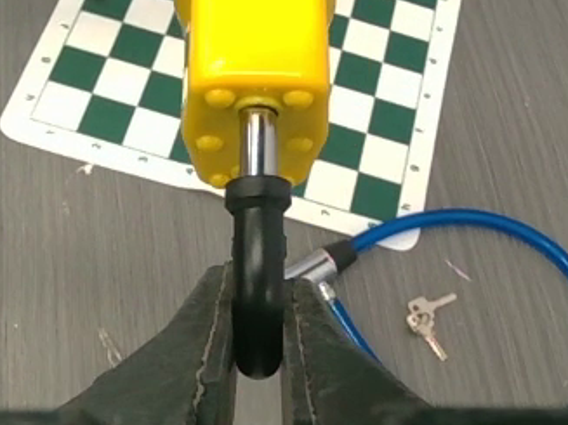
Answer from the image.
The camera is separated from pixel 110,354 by 51.7 cm.
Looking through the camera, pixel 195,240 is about 56.1 cm away.
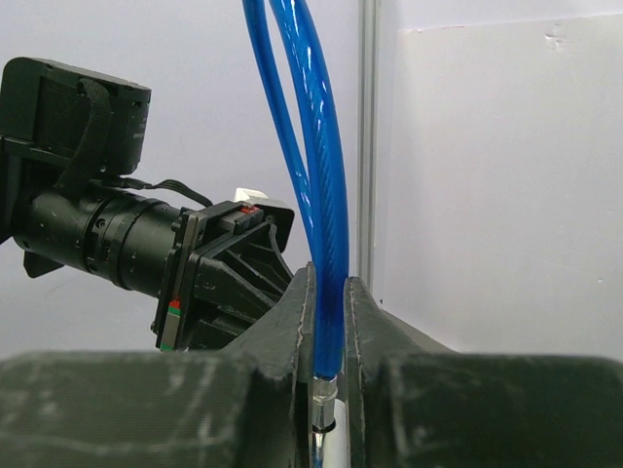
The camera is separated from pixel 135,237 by 24.9 cm.
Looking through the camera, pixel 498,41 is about 63.6 cm away.
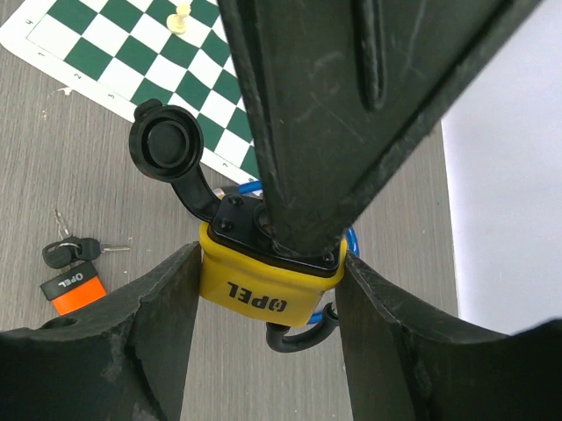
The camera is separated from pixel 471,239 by 65.6 cm.
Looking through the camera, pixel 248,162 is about 48.3 cm away.
